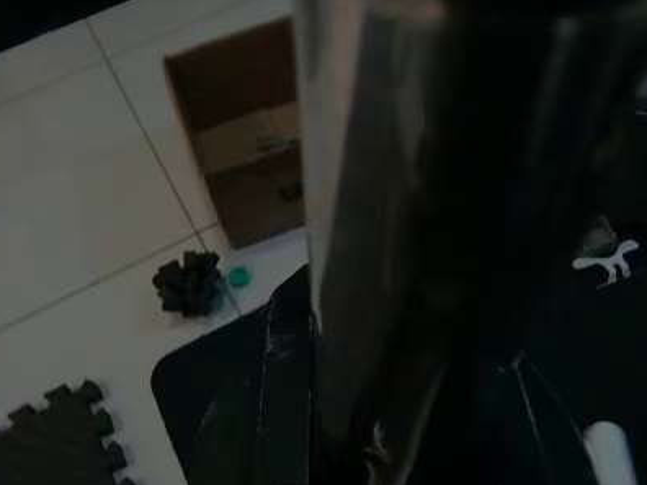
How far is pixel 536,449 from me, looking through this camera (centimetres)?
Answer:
approximately 6.6 centimetres
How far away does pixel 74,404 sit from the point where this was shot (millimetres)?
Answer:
approximately 905 millimetres
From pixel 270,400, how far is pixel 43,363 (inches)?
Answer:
approximately 39.2 inches
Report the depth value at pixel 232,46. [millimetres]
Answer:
approximately 1076 millimetres
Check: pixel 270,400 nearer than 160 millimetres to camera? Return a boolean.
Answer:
true
